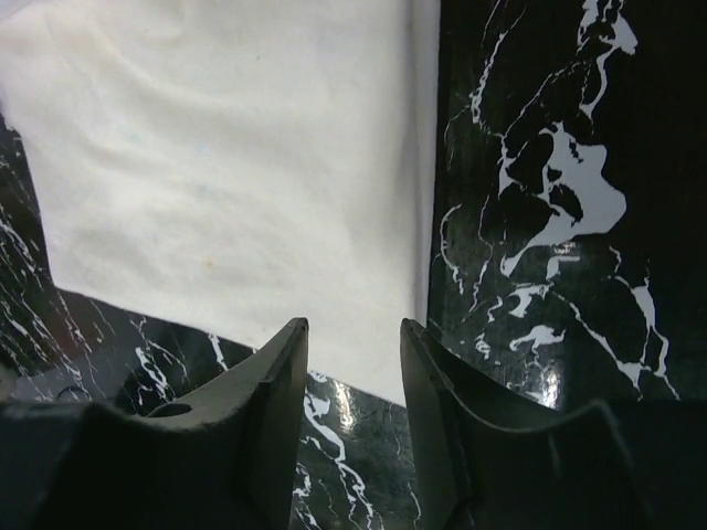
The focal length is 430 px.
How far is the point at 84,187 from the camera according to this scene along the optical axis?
240mm

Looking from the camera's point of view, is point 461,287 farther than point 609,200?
Yes

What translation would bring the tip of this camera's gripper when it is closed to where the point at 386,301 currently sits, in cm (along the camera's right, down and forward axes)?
(1.4, -0.6, 3.7)

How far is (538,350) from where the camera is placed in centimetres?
17.9

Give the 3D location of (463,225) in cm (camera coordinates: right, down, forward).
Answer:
(4.0, -1.7, 16.6)

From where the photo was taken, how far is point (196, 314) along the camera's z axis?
0.815 feet

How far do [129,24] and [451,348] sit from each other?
0.618 feet

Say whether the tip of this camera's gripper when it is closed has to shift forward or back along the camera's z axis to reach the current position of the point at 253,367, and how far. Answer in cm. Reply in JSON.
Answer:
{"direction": "back", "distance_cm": 5.1}

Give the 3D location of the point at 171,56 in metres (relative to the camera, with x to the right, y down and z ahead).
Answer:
(-0.071, -0.081, 0.163)

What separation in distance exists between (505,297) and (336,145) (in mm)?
89

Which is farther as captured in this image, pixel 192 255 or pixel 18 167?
pixel 18 167

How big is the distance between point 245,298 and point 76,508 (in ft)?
0.652

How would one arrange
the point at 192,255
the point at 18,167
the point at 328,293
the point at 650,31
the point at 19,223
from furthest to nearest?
the point at 19,223, the point at 18,167, the point at 192,255, the point at 328,293, the point at 650,31

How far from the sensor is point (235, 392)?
0.083 meters

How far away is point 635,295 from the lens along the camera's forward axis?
15.0cm

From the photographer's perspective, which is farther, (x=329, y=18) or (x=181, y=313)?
(x=181, y=313)

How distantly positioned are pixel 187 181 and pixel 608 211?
0.572 ft

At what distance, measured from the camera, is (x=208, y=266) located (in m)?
0.230

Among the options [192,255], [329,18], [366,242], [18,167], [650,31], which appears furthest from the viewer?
[18,167]

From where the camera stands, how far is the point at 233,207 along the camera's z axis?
19.8 cm

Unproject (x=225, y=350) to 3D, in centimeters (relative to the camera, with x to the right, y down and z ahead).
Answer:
(-8.9, 5.5, 29.2)

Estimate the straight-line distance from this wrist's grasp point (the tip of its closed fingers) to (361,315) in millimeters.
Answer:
47

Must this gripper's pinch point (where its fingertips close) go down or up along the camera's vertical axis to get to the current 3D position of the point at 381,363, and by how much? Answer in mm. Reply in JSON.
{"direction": "down", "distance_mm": 25}

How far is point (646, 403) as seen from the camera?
0.113 ft

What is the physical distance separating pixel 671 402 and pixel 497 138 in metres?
0.124

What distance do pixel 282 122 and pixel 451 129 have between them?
0.062 meters

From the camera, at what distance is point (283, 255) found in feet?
0.656
